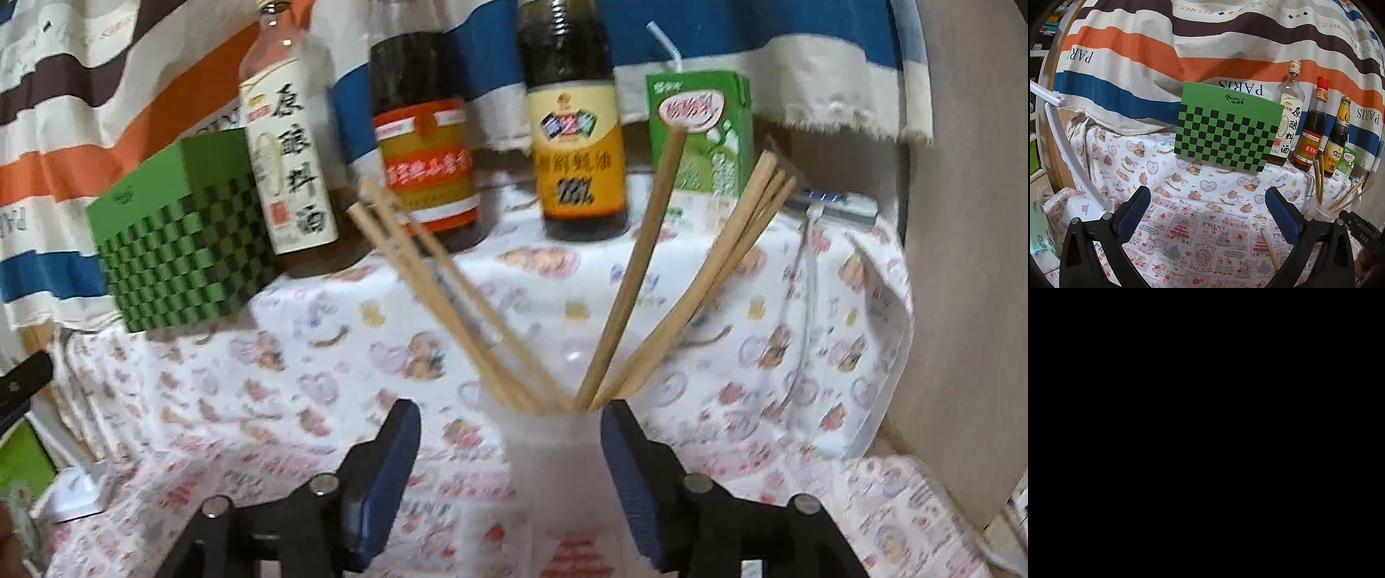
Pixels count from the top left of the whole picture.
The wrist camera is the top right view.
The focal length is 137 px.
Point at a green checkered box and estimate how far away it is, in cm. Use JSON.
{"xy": [1227, 130], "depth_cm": 22.4}
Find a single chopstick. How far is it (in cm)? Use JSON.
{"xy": [1269, 249], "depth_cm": 21.1}
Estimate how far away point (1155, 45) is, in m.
0.210
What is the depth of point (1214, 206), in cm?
31.1
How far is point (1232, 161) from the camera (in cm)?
24.3
